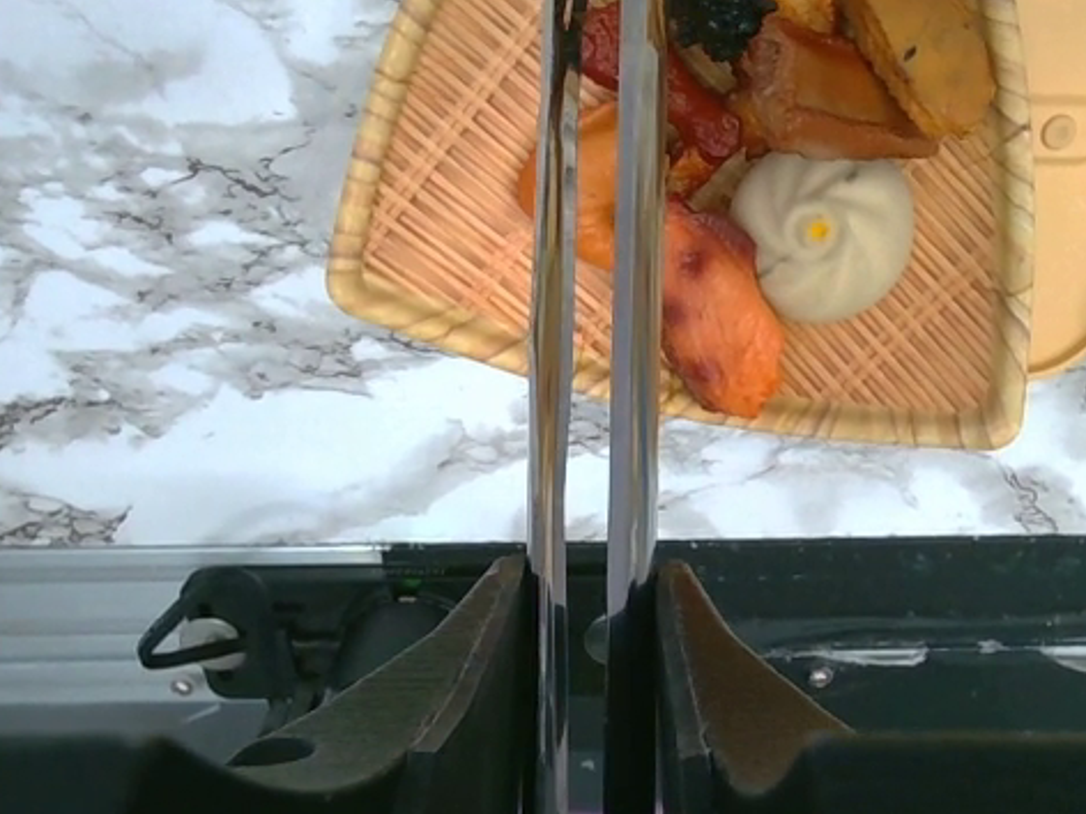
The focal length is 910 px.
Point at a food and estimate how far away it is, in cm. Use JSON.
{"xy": [829, 224], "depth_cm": 27.2}
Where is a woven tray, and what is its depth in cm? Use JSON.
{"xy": [431, 244], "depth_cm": 29.5}
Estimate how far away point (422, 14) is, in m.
0.261
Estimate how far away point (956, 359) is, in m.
0.297
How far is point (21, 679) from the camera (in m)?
0.420
